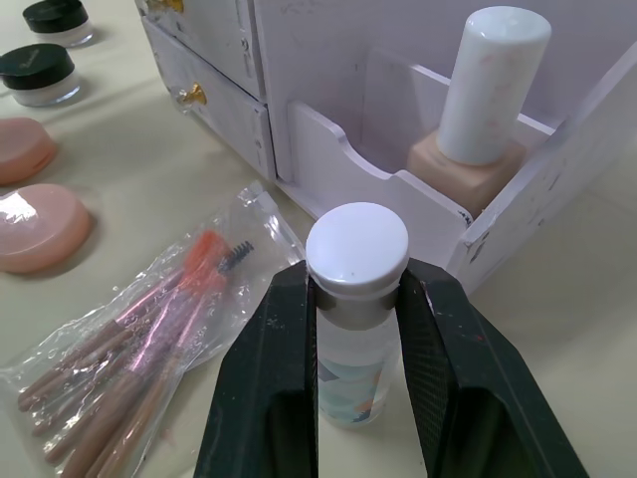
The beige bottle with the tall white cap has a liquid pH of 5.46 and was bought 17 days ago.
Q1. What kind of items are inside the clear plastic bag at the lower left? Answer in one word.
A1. Brushes

Q2. What's farther from the viewpoint: the surface at (440, 273) or the tan bottle @ (476, 114)?
A2. the tan bottle @ (476, 114)

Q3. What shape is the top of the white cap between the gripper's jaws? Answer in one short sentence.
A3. It is round.

Q4. How far off is the surface at (181, 84) from whoever took this picture?
A4. approx. 26.9 centimeters

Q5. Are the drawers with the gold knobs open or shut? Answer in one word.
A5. Shut

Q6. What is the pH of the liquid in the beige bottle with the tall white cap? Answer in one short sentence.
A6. The liquid's pH is 5.46.

Q7. what is distance of the surface at (65, 111) to the camera
A7. approx. 29.8 centimeters

